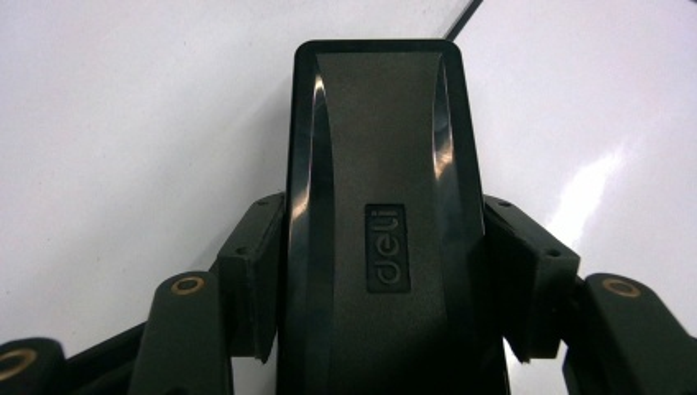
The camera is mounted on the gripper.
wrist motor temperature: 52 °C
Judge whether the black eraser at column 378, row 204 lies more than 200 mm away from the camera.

no

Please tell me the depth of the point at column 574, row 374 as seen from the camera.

61 mm

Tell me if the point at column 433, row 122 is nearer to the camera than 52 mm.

no

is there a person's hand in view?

No, there's no hand in view.

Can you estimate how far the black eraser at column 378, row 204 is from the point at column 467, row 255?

22 mm

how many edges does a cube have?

12 edges

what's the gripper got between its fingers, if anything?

It has a black, rounded-corner block with a deli logo between its fingers.

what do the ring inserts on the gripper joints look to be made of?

They look like brass or a similar gold-coloured metal.

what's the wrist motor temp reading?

The wrist motor temperature reads 52 °C.

